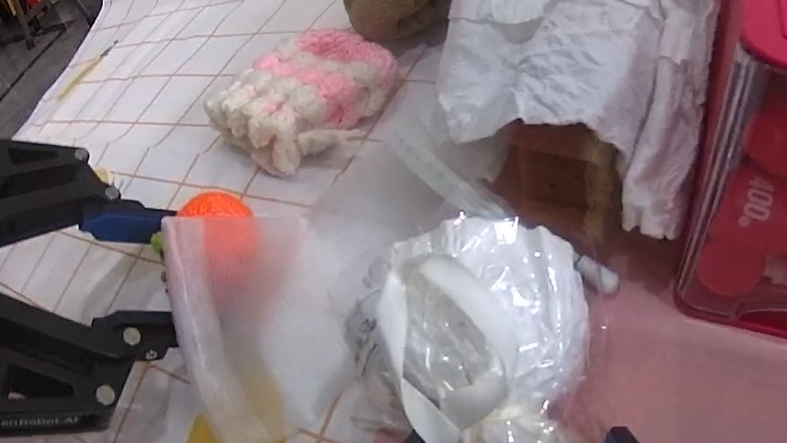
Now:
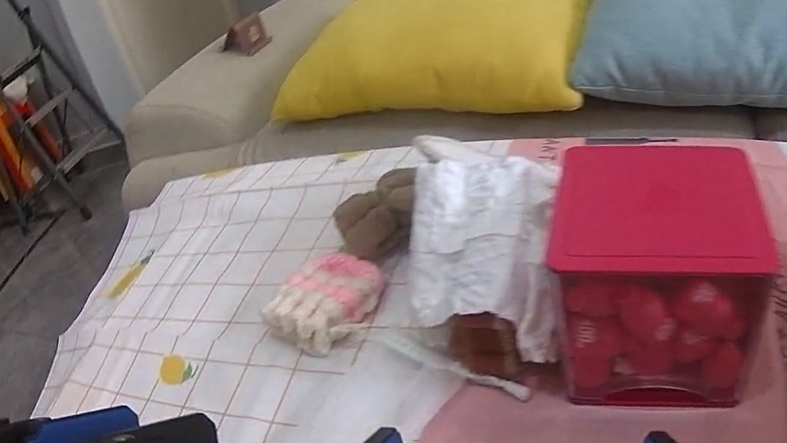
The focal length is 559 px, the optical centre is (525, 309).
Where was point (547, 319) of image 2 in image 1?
[676, 163]
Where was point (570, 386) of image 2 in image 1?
[686, 286]
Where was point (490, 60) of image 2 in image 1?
out of view
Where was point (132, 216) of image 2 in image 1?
[106, 4]
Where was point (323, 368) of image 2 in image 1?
[284, 196]
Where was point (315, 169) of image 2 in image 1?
out of view
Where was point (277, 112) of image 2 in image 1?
out of view
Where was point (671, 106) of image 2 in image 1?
out of view
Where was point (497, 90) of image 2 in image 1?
out of view
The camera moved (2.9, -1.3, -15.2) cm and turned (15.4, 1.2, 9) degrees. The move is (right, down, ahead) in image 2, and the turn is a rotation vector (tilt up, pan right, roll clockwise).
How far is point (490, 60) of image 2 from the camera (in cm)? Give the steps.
In image 1: out of view, so can't triangulate
Depth by eye ≈ 58.3 cm
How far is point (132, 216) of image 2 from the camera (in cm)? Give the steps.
In image 1: (106, 4)
Lens distortion: too large to triangulate
Depth by eye ≈ 62.3 cm
